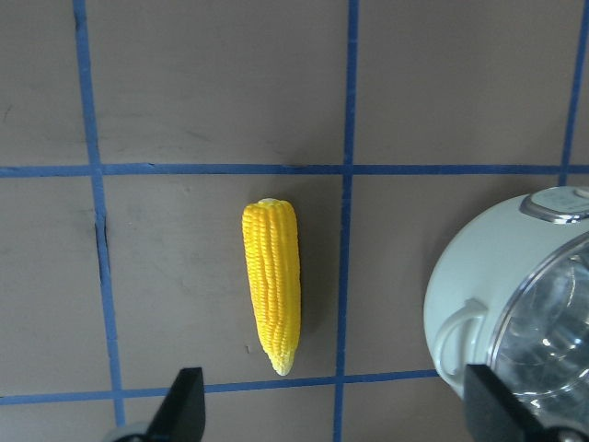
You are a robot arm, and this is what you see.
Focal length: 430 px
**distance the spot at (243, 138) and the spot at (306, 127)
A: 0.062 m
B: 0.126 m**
A

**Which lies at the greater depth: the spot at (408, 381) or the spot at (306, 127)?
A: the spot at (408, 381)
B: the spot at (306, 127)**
A

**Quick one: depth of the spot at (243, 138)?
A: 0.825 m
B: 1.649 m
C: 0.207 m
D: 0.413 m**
D

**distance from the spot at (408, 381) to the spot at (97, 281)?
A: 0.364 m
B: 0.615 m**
A

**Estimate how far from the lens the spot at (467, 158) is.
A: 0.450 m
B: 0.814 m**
A

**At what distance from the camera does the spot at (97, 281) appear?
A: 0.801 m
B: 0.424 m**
B

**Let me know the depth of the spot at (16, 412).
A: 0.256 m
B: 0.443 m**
B

